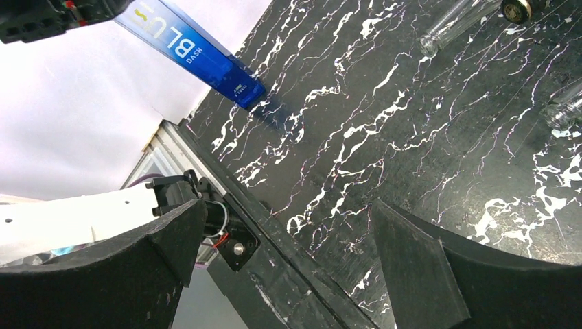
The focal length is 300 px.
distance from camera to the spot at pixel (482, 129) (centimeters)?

37.8 cm

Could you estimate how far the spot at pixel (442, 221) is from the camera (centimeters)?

37.2 cm

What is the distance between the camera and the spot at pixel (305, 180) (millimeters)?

488 mm

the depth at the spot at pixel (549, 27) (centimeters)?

37.2 cm

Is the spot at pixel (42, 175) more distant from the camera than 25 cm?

yes

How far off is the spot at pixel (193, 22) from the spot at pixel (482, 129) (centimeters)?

43.8 cm

